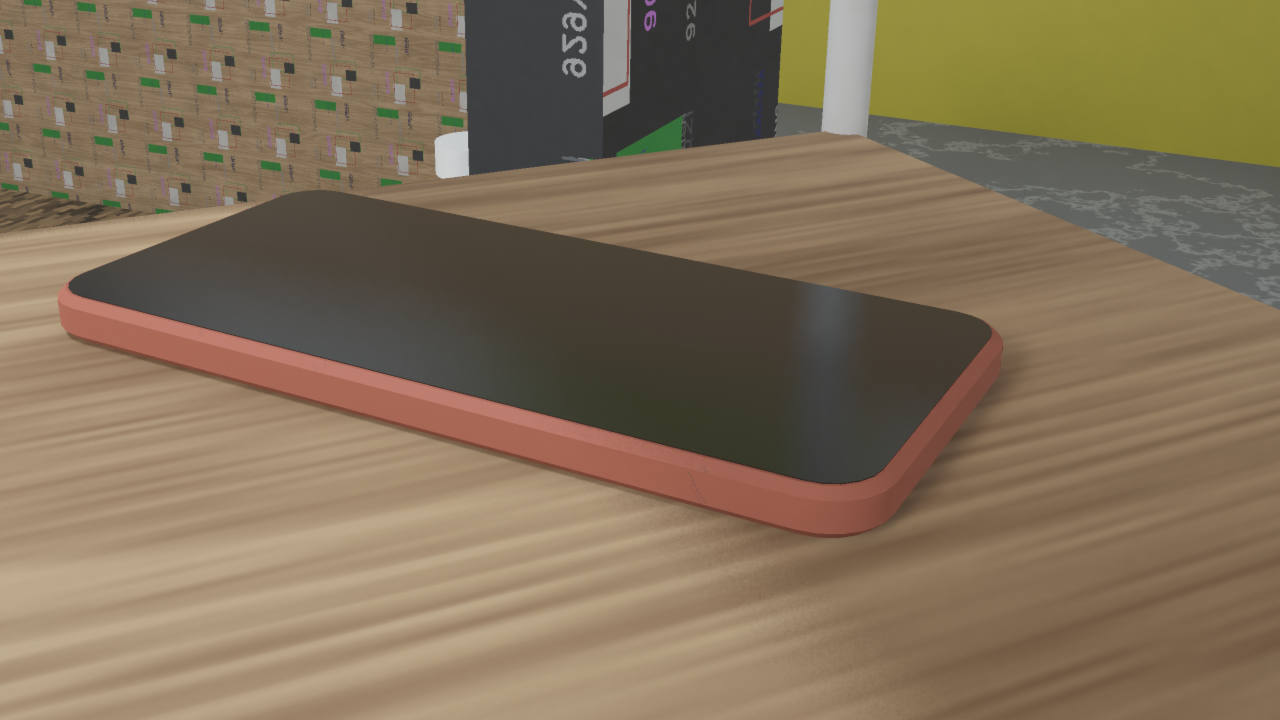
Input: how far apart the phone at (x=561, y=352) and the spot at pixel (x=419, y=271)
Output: around 4.5 cm
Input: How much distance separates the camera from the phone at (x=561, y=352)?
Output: around 23.7 cm
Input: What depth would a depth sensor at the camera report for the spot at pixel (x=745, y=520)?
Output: around 20.5 cm
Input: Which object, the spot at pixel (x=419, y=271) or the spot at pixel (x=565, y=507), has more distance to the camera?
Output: the spot at pixel (x=419, y=271)
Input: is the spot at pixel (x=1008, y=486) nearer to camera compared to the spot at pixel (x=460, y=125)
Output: yes
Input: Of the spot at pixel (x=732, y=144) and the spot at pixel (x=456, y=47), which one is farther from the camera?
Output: the spot at pixel (x=456, y=47)
